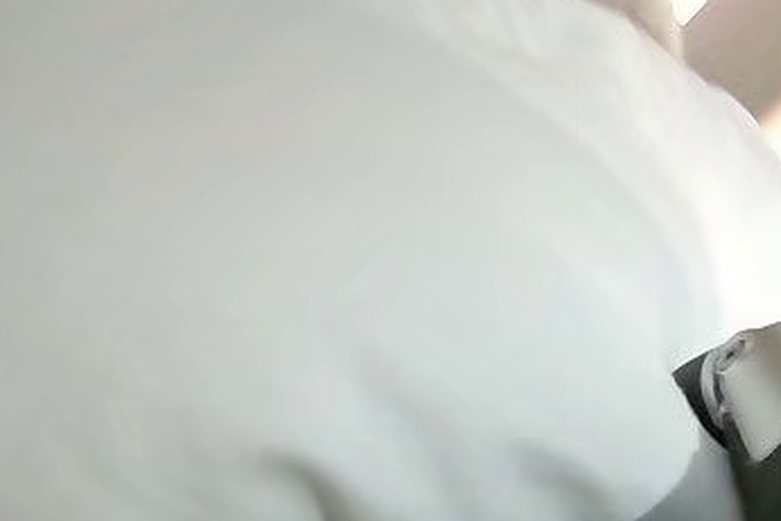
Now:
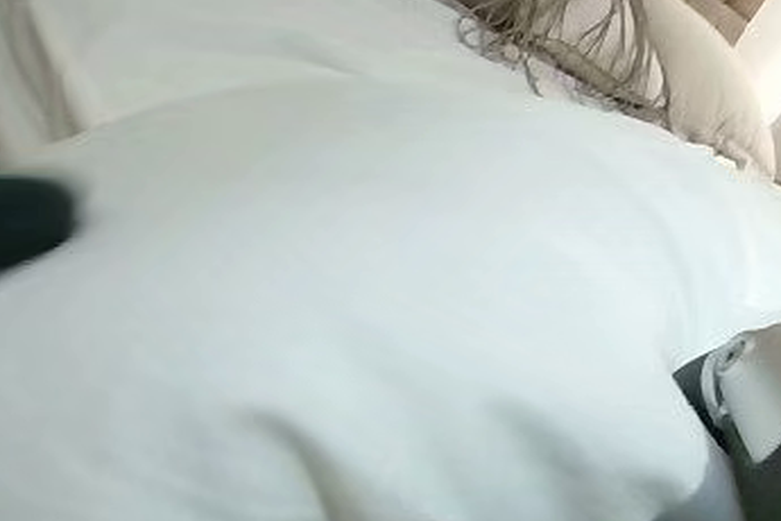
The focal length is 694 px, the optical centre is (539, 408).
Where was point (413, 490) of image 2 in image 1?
moved
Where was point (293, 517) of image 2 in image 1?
moved
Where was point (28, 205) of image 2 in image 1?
moved
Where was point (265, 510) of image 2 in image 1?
moved
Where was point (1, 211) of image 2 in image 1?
moved
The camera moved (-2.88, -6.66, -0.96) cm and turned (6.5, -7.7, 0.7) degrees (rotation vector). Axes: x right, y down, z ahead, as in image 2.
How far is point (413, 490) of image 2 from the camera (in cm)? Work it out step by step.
Same point in image 1: it moved, so can't triangulate
Depth ≈ 9.3 cm
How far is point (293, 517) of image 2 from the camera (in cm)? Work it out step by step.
Same point in image 1: it moved, so can't triangulate
Depth ≈ 9.2 cm
